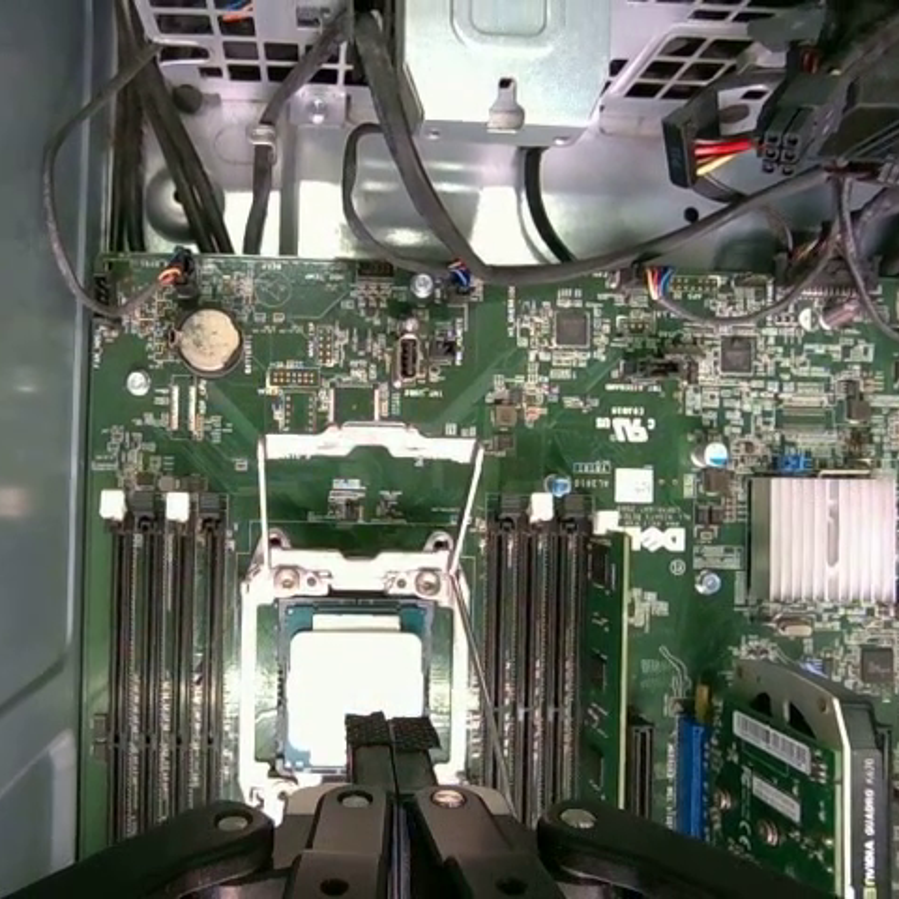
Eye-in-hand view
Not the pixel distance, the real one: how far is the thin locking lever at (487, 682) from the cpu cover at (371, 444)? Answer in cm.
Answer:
8.9
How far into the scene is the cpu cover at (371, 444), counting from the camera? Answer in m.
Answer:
0.243
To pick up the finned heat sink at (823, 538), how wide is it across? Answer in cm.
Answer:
4.5
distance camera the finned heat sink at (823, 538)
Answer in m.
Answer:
0.242
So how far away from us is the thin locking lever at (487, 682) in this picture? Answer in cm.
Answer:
24.8
